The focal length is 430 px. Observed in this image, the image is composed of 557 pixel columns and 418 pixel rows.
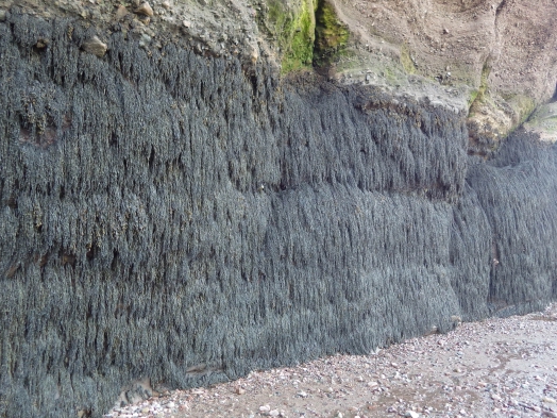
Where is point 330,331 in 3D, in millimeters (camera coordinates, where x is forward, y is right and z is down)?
(5939, 715, 1691)

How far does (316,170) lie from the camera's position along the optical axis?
6.44m

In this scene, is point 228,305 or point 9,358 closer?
point 9,358

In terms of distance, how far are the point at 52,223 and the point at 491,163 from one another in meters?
8.57

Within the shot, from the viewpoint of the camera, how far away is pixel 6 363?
12.7 feet

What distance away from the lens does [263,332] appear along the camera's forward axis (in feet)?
17.8

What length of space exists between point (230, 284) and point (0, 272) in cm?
238

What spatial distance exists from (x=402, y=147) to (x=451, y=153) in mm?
1234

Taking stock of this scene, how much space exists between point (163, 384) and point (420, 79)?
20.8ft

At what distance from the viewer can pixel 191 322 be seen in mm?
4926

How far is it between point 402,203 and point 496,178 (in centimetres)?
292

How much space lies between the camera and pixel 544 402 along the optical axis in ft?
14.9

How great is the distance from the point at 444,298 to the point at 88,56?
6309mm

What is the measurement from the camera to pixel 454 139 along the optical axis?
7905mm

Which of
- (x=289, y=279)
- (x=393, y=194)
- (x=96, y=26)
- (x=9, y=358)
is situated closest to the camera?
(x=9, y=358)

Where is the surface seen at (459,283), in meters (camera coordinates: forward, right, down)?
(7.72, 3.28, 1.35)

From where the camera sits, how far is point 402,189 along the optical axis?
7.33 m

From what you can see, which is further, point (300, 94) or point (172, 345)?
point (300, 94)

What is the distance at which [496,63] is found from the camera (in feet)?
29.9

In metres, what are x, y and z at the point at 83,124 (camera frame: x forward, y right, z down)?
(4.40, -1.97, -0.85)

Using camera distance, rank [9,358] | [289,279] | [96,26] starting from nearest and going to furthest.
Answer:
[9,358] < [96,26] < [289,279]

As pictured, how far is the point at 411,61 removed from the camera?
7.62 m
